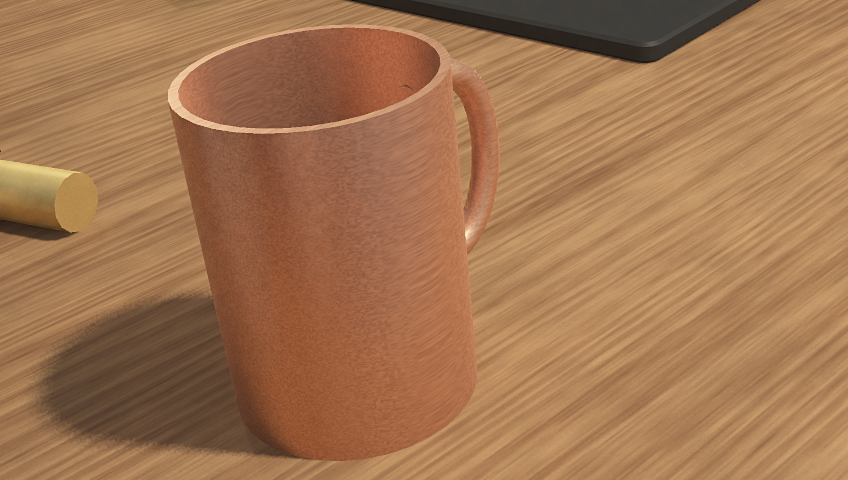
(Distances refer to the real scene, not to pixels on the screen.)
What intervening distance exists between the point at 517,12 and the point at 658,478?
390 millimetres

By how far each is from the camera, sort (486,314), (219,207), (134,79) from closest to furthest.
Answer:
1. (219,207)
2. (486,314)
3. (134,79)

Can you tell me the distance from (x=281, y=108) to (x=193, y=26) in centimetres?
39.0

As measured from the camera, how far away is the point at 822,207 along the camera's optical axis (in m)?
0.444

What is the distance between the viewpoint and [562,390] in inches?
14.10

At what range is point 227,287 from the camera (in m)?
0.321

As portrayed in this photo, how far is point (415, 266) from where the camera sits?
1.031ft

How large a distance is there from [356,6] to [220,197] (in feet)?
1.475

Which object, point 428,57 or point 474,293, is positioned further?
point 474,293

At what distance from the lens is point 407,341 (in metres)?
0.323

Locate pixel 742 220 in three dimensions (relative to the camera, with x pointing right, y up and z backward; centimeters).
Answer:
(12.9, 0.8, -44.1)

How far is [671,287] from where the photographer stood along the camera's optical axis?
404mm

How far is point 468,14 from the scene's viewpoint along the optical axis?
2.187ft

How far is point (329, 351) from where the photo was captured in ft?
1.042

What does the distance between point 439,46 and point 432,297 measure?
75mm

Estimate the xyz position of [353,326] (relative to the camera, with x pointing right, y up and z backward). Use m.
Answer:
(-0.020, -0.025, -0.314)

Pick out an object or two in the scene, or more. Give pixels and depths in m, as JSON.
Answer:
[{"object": "mug", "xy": [339, 230], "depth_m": 0.298}]

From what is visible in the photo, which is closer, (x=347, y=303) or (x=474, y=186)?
(x=347, y=303)
